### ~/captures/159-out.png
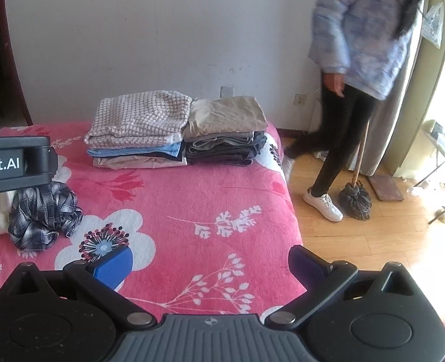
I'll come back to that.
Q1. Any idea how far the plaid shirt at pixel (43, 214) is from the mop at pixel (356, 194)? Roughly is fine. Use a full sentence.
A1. The straight-line distance between the plaid shirt at pixel (43, 214) and the mop at pixel (356, 194) is 1.3 m.

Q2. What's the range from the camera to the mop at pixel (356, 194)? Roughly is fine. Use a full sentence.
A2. The picture puts the mop at pixel (356, 194) at a depth of 1.2 m.

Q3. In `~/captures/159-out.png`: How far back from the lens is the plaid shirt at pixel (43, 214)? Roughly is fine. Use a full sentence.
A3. The distance from the camera to the plaid shirt at pixel (43, 214) is 0.4 m.

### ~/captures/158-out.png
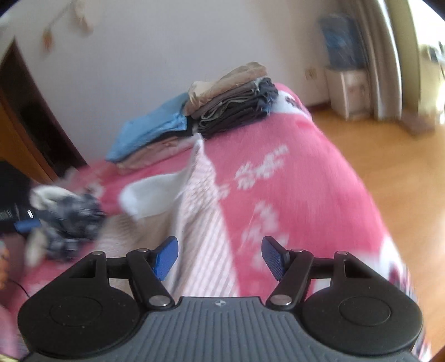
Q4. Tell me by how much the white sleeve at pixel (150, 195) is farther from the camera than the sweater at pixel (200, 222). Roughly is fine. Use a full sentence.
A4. From the camera, the white sleeve at pixel (150, 195) is more distant than the sweater at pixel (200, 222) by 0.1 m.

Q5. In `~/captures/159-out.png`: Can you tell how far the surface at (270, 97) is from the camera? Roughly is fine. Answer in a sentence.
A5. The distance between the camera and the surface at (270, 97) comes out to 1.5 m.

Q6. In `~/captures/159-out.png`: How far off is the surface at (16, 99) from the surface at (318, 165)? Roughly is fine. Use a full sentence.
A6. The segment joining the surface at (318, 165) and the surface at (16, 99) has a length of 2.3 m.

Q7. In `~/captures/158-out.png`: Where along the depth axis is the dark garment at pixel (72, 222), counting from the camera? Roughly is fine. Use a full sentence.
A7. The depth of the dark garment at pixel (72, 222) is 0.4 m.

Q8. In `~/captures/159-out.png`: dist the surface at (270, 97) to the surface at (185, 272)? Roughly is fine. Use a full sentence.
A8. The vector from the surface at (270, 97) to the surface at (185, 272) has a length of 1.3 m.

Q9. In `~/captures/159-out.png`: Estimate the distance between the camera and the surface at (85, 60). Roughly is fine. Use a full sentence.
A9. As far as I can tell, the surface at (85, 60) is 1.3 m from the camera.

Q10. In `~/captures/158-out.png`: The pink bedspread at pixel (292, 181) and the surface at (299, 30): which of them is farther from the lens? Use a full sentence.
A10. Of the pink bedspread at pixel (292, 181) and the surface at (299, 30), the camera is farther from the surface at (299, 30).

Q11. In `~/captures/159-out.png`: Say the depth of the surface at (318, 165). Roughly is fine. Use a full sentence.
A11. From where the picture was taken, the surface at (318, 165) is about 1.4 m away.

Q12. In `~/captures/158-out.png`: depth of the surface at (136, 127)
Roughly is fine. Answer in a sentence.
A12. The distance between the camera and the surface at (136, 127) comes out to 0.6 m.

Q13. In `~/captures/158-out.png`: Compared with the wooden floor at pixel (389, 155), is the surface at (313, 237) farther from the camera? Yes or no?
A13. no

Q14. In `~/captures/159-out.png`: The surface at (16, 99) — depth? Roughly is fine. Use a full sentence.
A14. The distance between the lens and the surface at (16, 99) is 1.4 m.

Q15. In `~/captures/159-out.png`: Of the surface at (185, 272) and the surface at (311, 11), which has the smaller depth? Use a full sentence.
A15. Comparing the surface at (185, 272) and the surface at (311, 11), the smaller distance from the camera belongs to the surface at (185, 272).

